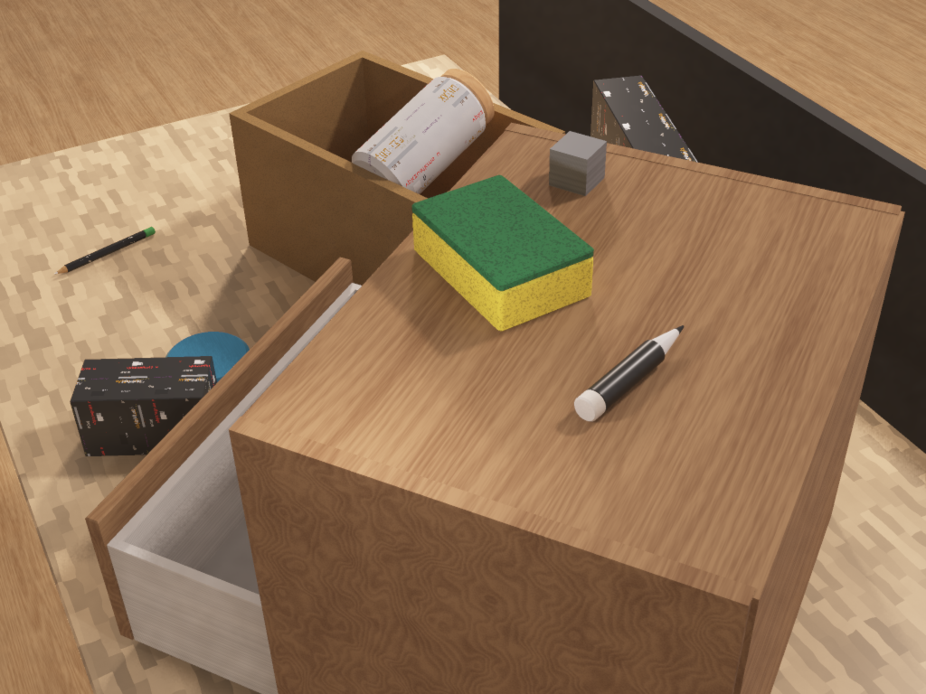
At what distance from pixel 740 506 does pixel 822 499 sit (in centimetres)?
25.1

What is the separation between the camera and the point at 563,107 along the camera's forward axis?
5.706 ft

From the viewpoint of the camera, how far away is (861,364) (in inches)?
34.83

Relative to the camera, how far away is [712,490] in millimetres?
669

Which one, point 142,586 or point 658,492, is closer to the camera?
point 658,492

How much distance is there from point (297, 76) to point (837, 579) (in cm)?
297.9

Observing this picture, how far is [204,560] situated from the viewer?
102.2cm

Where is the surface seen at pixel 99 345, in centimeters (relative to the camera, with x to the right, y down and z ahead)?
(-37.9, -0.1, 128.4)

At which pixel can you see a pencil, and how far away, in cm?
[107,250], 141.0 cm

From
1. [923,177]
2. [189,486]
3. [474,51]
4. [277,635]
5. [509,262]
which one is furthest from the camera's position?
[474,51]

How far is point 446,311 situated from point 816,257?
10.14 inches

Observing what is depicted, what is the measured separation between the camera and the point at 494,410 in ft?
2.372

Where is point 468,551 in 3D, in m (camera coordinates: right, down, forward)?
(0.003, 0.113, 0.680)

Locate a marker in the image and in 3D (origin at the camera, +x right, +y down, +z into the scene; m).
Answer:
[624, 376], at (0.095, 0.017, 0.721)

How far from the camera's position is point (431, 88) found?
1249mm

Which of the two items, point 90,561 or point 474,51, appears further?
point 474,51

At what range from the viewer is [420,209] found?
2.708 ft

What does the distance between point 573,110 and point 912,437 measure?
0.680 m

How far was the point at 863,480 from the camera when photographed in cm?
111.0
